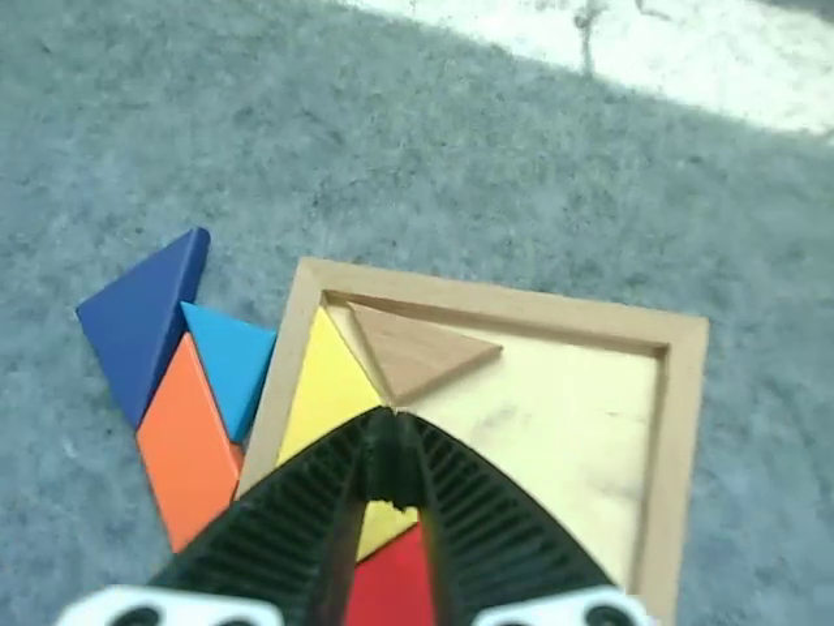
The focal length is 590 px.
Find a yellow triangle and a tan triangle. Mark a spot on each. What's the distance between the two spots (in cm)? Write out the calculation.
Yellow triangle: pixel (334, 390), depth ~ 17.0 cm
Tan triangle: pixel (418, 355), depth ~ 17.0 cm
Offset across the image ~ 2.7 cm
Depth offset = 17.0 - 17.0 = 0.0 cm
Total distance = sqrt(offset across the image**2 + depth offset**2) = sqrt(2.7**2 + 0.0**2) = 2.7 cm
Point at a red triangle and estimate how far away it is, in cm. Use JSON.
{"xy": [392, 592], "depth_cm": 15.5}
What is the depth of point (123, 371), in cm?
18.1
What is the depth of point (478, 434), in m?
0.169
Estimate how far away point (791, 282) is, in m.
0.173
